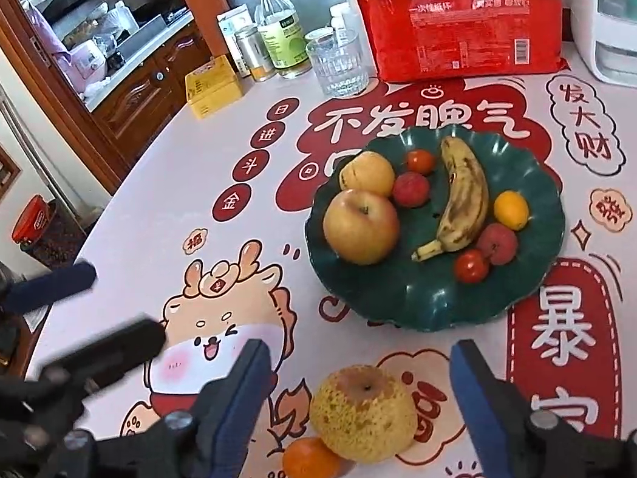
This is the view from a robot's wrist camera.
**Question:** After turning the image 90 degrees clockwise, is the banana below or above the apple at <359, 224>?
**Answer:** below

**Question:** Listing them left to right as the camera sees them, which should I name first, the banana or the apple?
**Answer:** the apple

**Question:** Placing a thin print of this photo face up on a lightbox and looking down, which side would the small red tomato at <471, 268> appear on: left or right?
**Answer:** right

**Question:** Which image direction, left or right, takes a centred tool away from the green plate at <417, 296>?
**Answer:** left

